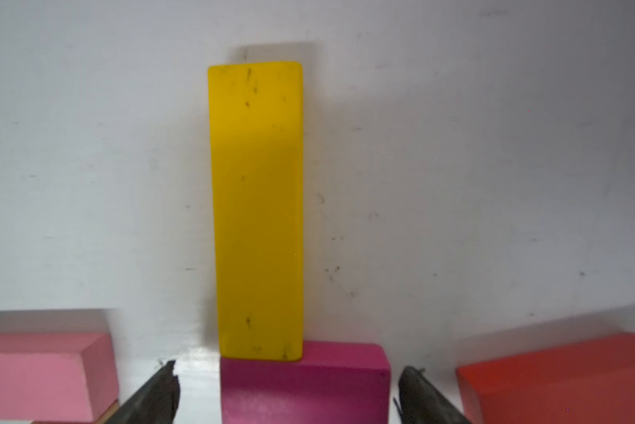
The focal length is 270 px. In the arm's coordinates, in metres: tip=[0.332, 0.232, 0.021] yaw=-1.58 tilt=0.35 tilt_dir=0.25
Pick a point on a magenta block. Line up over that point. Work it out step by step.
Magenta block: at (304, 398)
Where the gripper would land: (293, 381)
Offset right in the picture ≈ 0.004 m
Offset up in the picture ≈ -0.006 m
Picture right, in the arm's axes = (cos(yaw), sin(yaw)) = (cos(-1.58), sin(-1.58)) = (-0.009, -1.000)
Picture up, in the arm's axes = (-sin(yaw), cos(yaw)) = (1.000, -0.009)
Move = offset right × picture right + offset up × picture up = 0.004 × (-0.009, -1.000) + (-0.006) × (1.000, -0.009) = (-0.006, -0.004) m
Goal = tip + move = (0.332, 0.232) + (-0.006, -0.004) = (0.326, 0.228) m
Length of the move = √((-0.006)² + (-0.004)²) = 0.007 m
Lined up before the move (within 0.02 m)? 0.007 < 0.02, so yes
